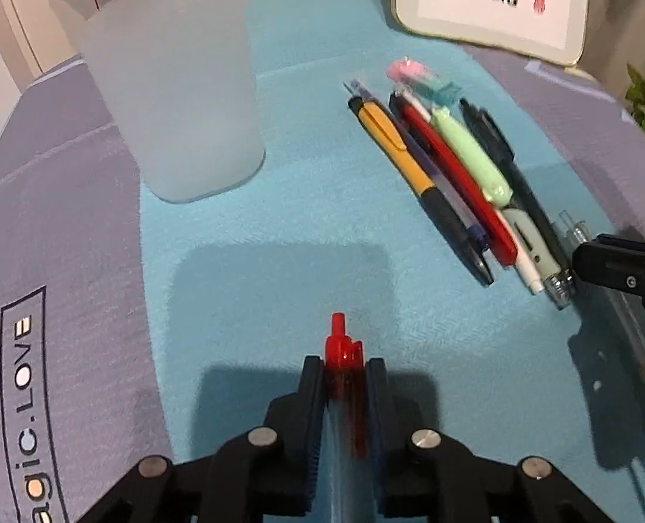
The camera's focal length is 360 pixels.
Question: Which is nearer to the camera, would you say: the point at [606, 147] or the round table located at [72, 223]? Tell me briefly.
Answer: Pretty sure it's the round table located at [72, 223].

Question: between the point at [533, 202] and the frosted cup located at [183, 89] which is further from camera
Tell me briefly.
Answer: The point at [533, 202] is the farther one.

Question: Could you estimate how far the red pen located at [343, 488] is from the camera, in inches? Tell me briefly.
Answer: The depth is 4.1 inches.

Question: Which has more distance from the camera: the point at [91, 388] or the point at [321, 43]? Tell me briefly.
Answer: The point at [321, 43] is further away.

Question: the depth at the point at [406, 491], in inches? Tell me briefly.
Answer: I'd estimate 2.4 inches.

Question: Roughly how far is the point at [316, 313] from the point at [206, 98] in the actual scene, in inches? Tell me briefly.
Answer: About 3.8 inches.

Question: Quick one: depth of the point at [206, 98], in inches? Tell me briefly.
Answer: About 5.0 inches from the camera.

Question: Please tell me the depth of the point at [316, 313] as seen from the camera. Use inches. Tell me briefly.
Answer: It's about 5.5 inches away.

